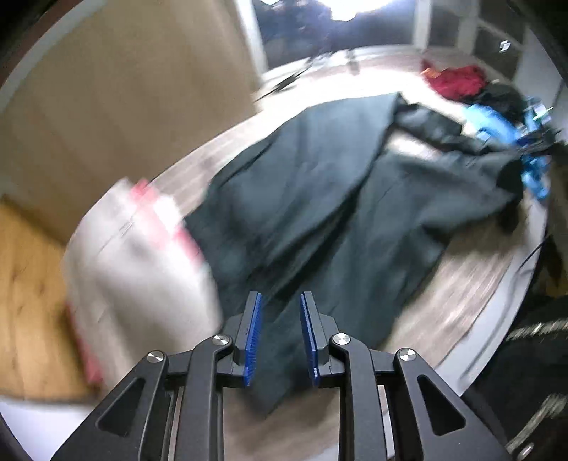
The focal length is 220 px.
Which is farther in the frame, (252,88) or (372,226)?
(252,88)

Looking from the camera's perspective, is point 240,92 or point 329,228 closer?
point 329,228

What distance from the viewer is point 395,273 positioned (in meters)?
0.226

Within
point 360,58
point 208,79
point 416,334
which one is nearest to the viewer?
point 416,334

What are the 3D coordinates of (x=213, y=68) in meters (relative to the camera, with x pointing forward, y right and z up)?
(0.305, -0.127, 0.319)

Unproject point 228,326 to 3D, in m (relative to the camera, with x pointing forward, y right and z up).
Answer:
(0.085, -0.022, -0.037)

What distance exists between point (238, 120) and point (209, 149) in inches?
3.98

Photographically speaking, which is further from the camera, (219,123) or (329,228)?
(219,123)

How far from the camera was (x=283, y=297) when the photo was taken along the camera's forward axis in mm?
225

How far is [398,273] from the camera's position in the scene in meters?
0.226

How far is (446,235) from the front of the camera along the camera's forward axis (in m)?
0.237

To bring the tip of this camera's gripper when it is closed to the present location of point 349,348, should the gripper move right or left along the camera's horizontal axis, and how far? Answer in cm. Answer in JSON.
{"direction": "right", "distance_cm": 2.5}

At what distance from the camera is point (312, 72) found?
18.23 inches

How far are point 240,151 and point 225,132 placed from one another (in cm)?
7.7

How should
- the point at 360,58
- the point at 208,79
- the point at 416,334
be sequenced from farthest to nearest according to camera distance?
the point at 360,58, the point at 208,79, the point at 416,334

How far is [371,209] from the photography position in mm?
259

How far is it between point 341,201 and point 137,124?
381 mm

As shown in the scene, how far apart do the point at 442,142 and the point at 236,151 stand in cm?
40.2

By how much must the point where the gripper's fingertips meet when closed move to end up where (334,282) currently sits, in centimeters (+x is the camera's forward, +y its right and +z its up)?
(9.8, 5.8, -1.3)

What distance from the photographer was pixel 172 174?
0.373 metres

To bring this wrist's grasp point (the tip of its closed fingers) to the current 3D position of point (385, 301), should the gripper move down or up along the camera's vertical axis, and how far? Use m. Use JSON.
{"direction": "down", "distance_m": 0.036}

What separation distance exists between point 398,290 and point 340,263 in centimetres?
7.7

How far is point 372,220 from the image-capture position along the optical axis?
253 millimetres

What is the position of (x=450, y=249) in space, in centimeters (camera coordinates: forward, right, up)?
(24.5, 24.4, -1.6)

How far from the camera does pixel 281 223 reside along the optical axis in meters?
0.245

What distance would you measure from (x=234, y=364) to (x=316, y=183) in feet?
0.787

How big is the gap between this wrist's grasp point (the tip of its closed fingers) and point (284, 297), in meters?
0.099
